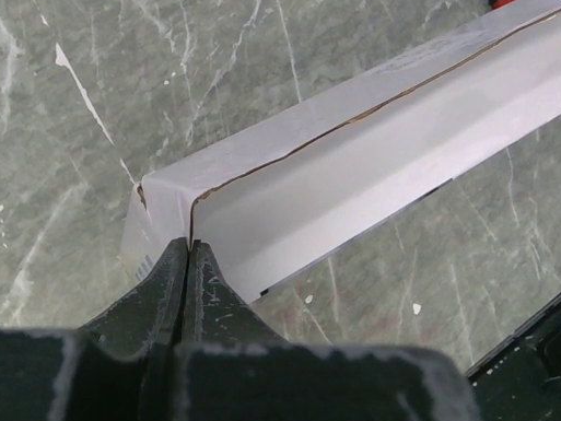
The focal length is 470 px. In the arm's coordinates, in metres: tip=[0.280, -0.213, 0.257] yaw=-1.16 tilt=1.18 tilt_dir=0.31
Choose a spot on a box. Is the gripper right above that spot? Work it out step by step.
Box: at (407, 139)
Spot straight below the gripper: (130, 297)
Offset right in the picture: about 0.099 m
Offset up in the picture: about 0.058 m
Picture right, in the arm's axes = (cos(yaw), sin(yaw)) = (cos(-1.16), sin(-1.16)) = (0.399, -0.917)
Picture up, in the arm's axes = (-sin(yaw), cos(yaw)) = (0.917, 0.399)
Move = offset right * picture right + offset up * picture up = 0.099 * (0.399, -0.917) + 0.058 * (0.917, 0.399) = (0.093, -0.068) m
Goal = tip + move = (0.280, -0.213) + (0.093, -0.068) = (0.373, -0.281) m
Distance to move = sqrt(0.093^2 + (-0.068)^2) = 0.115 m
Lined up (within 0.02 m)? 0.115 >= 0.02, so no
